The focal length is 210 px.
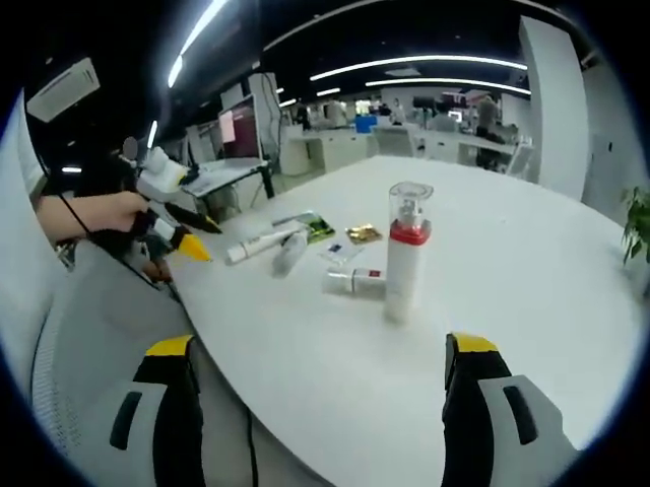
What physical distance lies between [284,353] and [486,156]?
280.8 cm

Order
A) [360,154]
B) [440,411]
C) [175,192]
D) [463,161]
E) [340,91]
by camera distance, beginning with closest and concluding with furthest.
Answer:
[440,411]
[175,192]
[463,161]
[360,154]
[340,91]

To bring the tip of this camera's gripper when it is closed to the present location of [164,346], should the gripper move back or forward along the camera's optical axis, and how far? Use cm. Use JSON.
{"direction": "back", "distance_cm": 5.0}

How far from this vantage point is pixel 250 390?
196mm

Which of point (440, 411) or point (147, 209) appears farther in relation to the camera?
point (147, 209)

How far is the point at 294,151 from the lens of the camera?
3393mm

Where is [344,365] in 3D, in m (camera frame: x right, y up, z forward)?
(0.026, -0.137, 0.214)

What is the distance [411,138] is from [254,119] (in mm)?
1590

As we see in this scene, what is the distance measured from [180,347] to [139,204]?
281 mm

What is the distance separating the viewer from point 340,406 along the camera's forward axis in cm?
17.3

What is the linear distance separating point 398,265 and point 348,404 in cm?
15.4

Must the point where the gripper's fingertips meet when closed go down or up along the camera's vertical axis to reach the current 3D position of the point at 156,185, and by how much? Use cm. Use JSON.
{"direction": "up", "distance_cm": 14.3}

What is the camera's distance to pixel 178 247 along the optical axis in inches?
9.56

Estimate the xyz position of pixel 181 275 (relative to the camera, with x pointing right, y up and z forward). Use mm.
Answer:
(-323, -72, 415)

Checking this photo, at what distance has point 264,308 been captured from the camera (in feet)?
1.011

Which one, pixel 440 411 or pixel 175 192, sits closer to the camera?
pixel 440 411

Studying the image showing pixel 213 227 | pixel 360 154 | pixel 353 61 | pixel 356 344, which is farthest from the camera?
pixel 353 61

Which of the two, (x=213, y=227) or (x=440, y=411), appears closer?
(x=440, y=411)

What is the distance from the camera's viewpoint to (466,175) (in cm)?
71.9

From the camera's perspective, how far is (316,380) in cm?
20.3

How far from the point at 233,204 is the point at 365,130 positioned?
1.934 m

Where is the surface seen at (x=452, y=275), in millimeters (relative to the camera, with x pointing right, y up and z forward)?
(210, -50, 298)

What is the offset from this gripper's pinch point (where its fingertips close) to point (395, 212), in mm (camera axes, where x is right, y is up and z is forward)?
(59, 86, 68)

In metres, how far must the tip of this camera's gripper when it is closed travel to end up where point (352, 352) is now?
0.125

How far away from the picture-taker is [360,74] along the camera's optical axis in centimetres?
403.2

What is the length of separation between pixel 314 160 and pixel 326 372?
3.617 m

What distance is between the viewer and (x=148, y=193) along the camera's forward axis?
0.239 meters
